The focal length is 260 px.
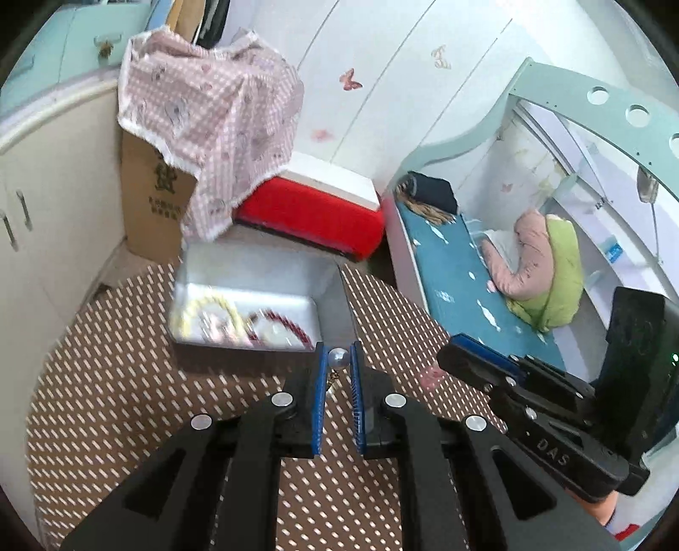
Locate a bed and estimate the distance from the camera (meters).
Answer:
[467,288], 1.087 meters

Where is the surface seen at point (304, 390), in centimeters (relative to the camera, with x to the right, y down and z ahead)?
(-1.2, 3.6, 8.4)

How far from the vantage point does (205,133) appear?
21.73 inches

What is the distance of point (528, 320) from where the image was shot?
3.882ft

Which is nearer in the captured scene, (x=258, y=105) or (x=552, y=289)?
(x=258, y=105)

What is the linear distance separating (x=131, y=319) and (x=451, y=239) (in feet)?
4.712

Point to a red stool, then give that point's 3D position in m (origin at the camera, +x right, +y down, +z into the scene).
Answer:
(309,211), at (-0.154, -0.361, 1.260)

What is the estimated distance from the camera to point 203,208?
0.640 metres

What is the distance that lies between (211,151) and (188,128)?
0.354 ft

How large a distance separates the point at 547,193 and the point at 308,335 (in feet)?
6.949

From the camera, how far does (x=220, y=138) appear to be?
558 millimetres

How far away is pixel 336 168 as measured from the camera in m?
1.381

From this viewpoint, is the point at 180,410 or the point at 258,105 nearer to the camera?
the point at 180,410

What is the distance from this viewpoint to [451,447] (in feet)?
0.202

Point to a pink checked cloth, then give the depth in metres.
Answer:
(203, 140), 0.565 metres

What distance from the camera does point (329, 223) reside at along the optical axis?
1.320 m

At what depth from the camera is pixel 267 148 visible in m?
0.981

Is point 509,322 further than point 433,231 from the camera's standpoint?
No

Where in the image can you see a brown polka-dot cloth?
[106, 381]

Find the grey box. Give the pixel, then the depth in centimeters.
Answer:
(211, 292), 24.1 centimeters

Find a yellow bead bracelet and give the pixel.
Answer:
(199, 311)

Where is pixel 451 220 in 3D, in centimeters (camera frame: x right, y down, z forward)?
(71.1, -41.4, 154.5)

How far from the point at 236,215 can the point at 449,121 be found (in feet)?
4.231
